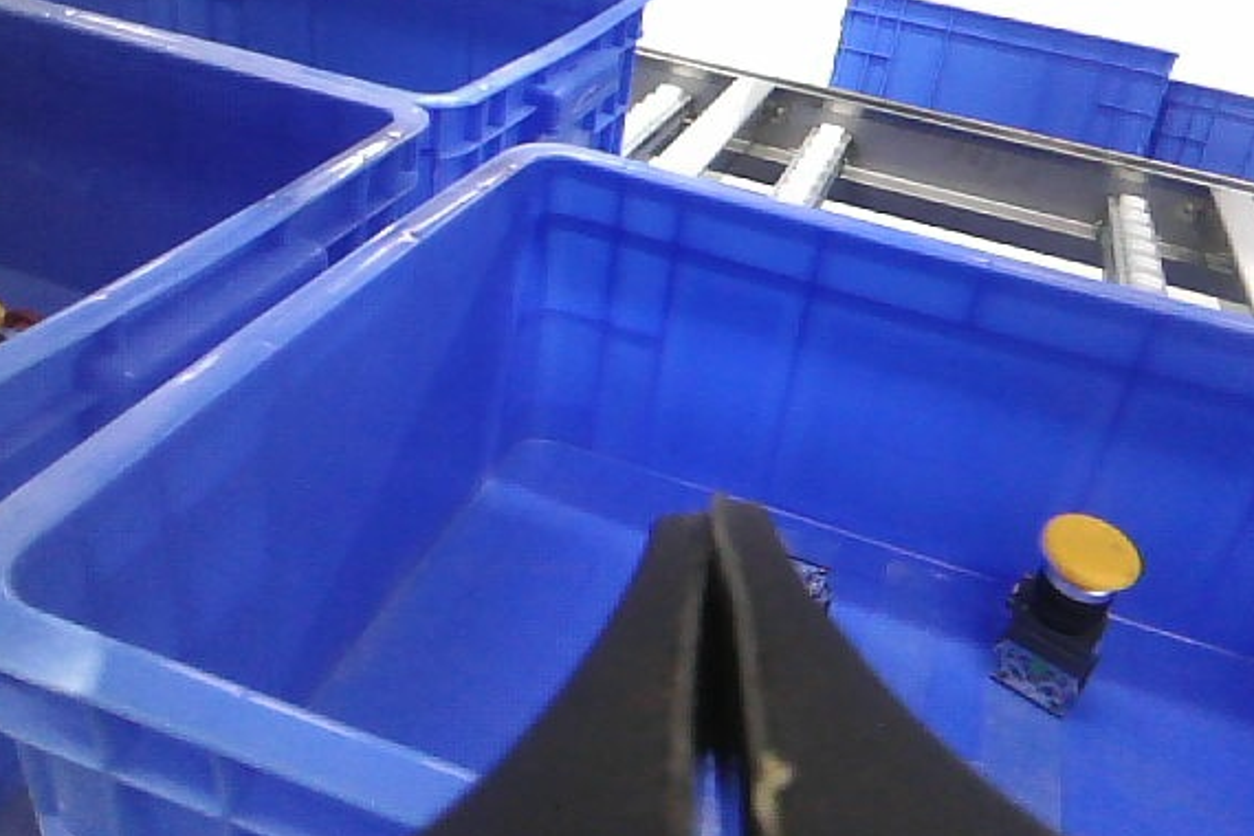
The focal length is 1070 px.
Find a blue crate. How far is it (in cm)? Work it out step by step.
Location: (1090, 89)
Endpoints: (842, 36), (1158, 104)
Apparent size = sqrt((1158 - 842)^2 + (104 - 36)^2) = 323 px
Real size: about 34.2 cm
Depth = focal length * real size / apparent size = 1070 * 34.2 / 323 = 113.3 cm
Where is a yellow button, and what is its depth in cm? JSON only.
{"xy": [1090, 555], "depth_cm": 40.4}
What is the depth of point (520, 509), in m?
0.49
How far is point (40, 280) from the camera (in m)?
0.58
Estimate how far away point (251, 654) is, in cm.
34.0
